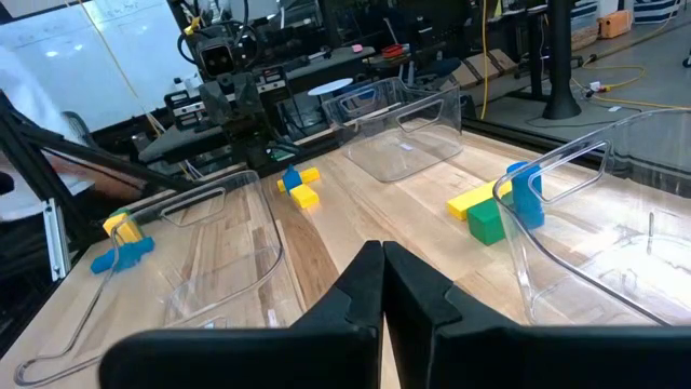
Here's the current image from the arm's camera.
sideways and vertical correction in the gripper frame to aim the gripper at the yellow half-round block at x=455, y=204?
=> Right: 10.8 cm, then down: 9.9 cm
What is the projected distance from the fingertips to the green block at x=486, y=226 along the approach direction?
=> 21.6 cm
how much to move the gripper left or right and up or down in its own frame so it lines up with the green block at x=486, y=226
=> Right: 11.9 cm, then down: 9.3 cm
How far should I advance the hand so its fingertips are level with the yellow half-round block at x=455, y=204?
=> 28.5 cm
